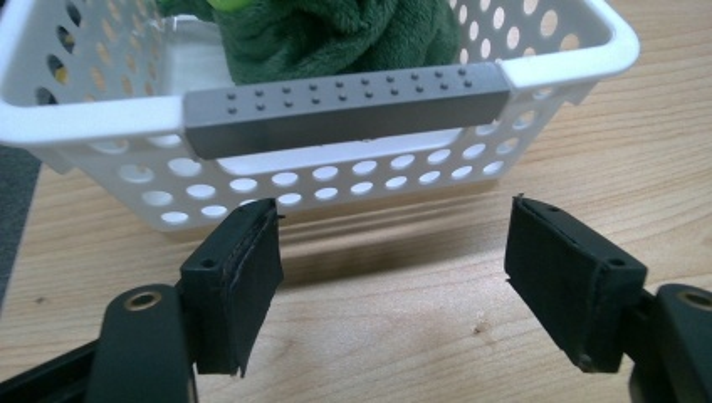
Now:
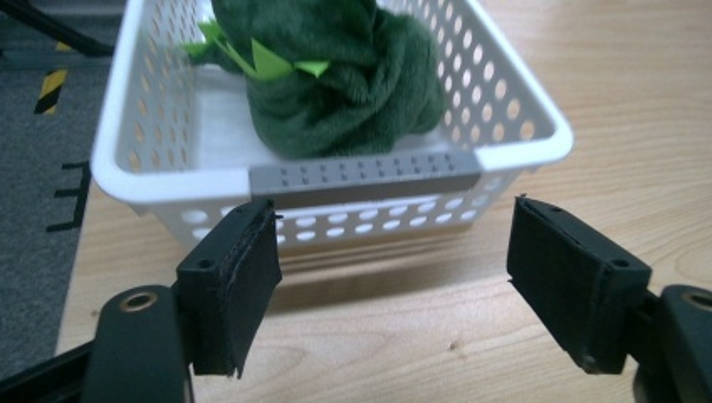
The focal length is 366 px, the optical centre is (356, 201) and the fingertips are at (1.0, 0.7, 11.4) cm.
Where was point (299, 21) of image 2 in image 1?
out of view
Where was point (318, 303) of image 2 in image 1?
[308, 280]
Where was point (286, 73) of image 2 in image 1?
out of view
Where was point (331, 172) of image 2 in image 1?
[298, 95]
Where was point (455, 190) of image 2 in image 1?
[475, 125]
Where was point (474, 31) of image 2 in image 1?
out of view
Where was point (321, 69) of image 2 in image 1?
out of view
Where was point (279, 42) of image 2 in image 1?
out of view
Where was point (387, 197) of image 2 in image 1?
[381, 135]
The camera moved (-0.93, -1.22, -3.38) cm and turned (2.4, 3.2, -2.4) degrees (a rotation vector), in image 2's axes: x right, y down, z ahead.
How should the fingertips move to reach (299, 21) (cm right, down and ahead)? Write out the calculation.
Same point in image 1: out of view, so can't triangulate
Depth: about 15.7 cm
Right of the camera = (x - centre x) * depth / focal length = (299 - 356) * 15.7 / 366 = -2.4 cm
Down from the camera = (y - centre y) * depth / focal length = (21 - 201) * 15.7 / 366 = -7.7 cm
Offset = (right, down, depth) - fingertips = (-2.4, -7.7, 15.7) - (1.0, 0.7, 11.4) = (-3.4, -8.4, 4.3) cm
Between the fingers? no
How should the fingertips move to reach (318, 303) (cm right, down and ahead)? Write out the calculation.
Same point in image 1: (308, 280)
Lens distortion: small
Without the rotation = (308, 280) rotated by (-2.4, -3.2, 2.4) degrees = (283, 294)
Disparity in x = 283 - 318 = -35 px
Pixels from centre = 283 - 356 = -73 px
Depth = (focal length * move right - pixels from centre * move ahead) / disparity = (366 * (-0.93) - (-73) * (-3.38)) / (-35) = (-340.38 - 246.74) / (-35) = -587.12 / (-35) = 16.8 cm
Right of the camera = (x - centre x) * depth / focal length = (318 - 356) * 16.8 / 366 = -1.7 cm
Down from the camera = (y - centre y) * depth / focal length = (303 - 201) * 16.8 / 366 = 4.7 cm
Offset = (right, down, depth) - fingertips = (-1.7, 4.7, 16.8) - (1.0, 0.7, 11.4) = (-2.7, 4.0, 5.4) cm
Between the fingers? no
